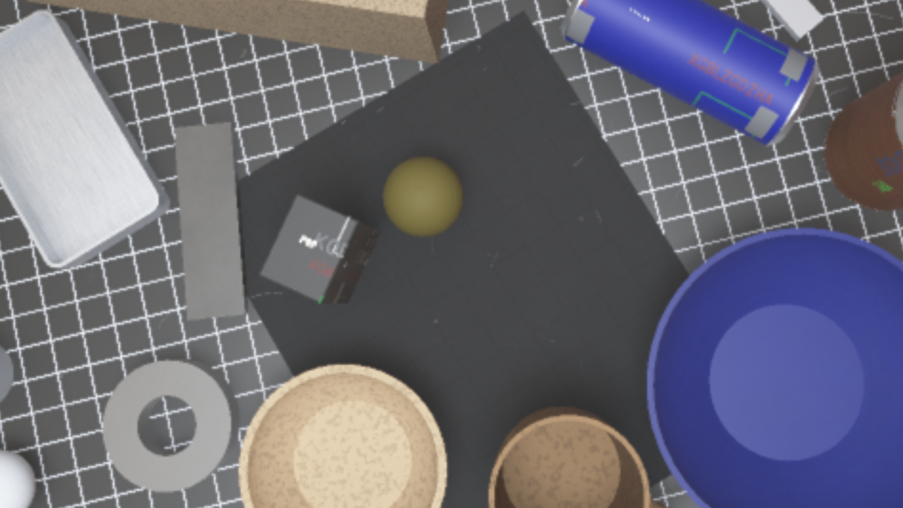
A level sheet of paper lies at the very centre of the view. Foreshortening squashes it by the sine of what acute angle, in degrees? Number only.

86

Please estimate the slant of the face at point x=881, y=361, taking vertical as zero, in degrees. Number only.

50

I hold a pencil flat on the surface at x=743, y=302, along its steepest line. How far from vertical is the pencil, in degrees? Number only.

50

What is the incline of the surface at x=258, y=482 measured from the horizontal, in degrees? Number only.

69

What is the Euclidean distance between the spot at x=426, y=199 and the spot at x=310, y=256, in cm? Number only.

7.5

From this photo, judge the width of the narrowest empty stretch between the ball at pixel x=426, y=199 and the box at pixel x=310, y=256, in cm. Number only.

1.0

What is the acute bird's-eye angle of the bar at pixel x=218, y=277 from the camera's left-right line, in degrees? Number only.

84

